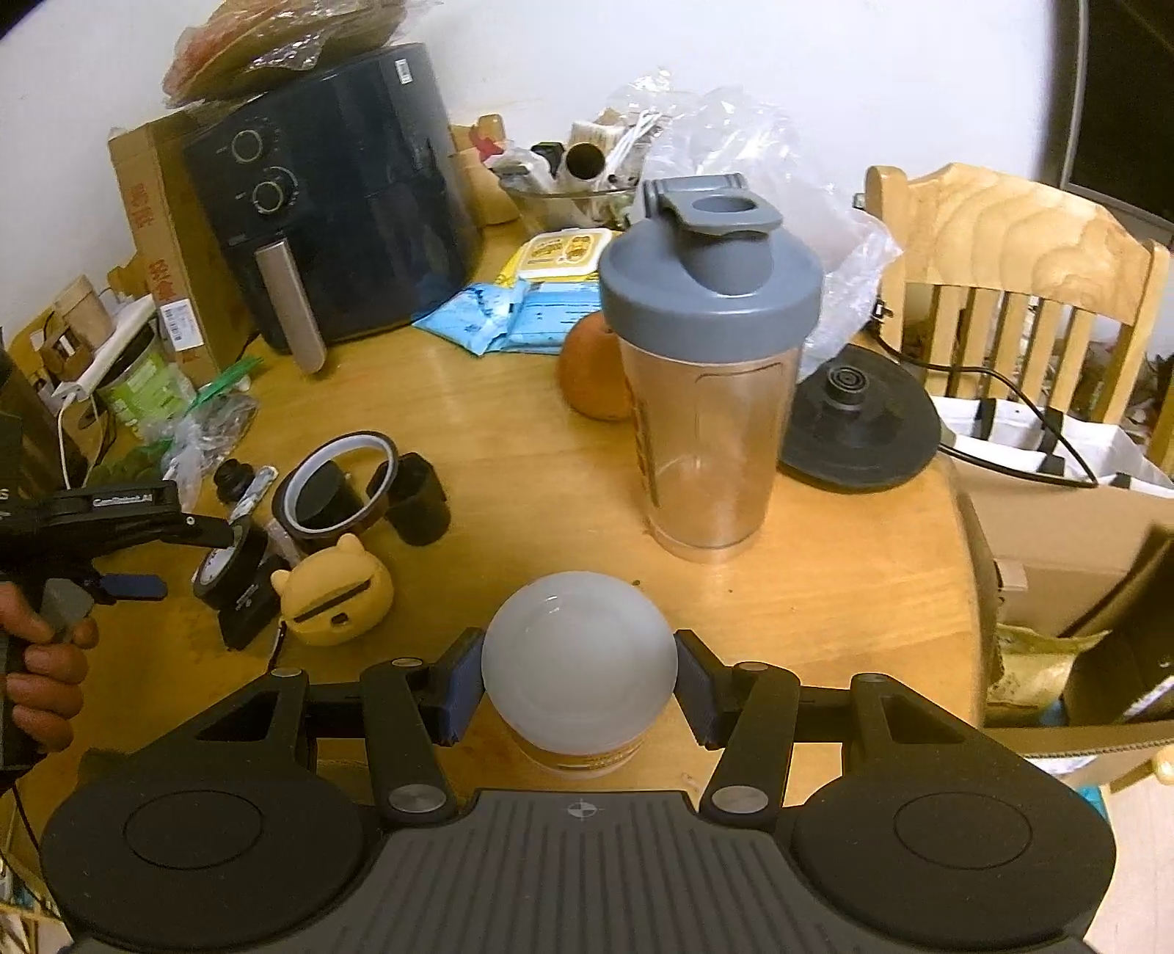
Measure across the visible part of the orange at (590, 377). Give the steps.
True span ~ 7.2 cm
Edge pixels: (578, 320), (600, 421)
Span in the image = sqrt((600 - 578)**2 + (421 - 320)**2) = 103 px
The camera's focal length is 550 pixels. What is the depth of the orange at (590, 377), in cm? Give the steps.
Distance = focal length * true span / span in the image = 550 * 7.2 / 103 = 38.4 cm
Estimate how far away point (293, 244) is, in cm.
41.9
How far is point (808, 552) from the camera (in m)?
0.306
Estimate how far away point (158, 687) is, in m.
0.306
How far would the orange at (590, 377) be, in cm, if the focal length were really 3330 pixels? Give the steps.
Distance = focal length * true span / span in the image = 3330 * 7.2 / 103 = 232.8 cm
